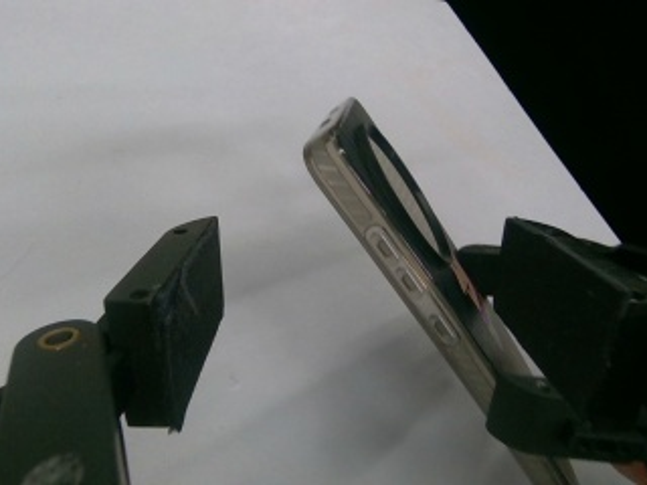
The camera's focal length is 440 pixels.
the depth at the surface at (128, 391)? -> Maybe 6.9 centimetres.
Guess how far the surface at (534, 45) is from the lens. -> Looks like 82.7 centimetres.
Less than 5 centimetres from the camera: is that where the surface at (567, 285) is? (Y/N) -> N
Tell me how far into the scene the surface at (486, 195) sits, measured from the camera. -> The surface at (486, 195) sits about 34.5 centimetres away.
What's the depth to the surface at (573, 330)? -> Roughly 8.1 centimetres.
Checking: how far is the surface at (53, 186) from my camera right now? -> Close to 18.3 centimetres.
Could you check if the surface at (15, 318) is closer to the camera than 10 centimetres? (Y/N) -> N
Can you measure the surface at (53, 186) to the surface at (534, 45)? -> Somewhere around 89.3 centimetres.
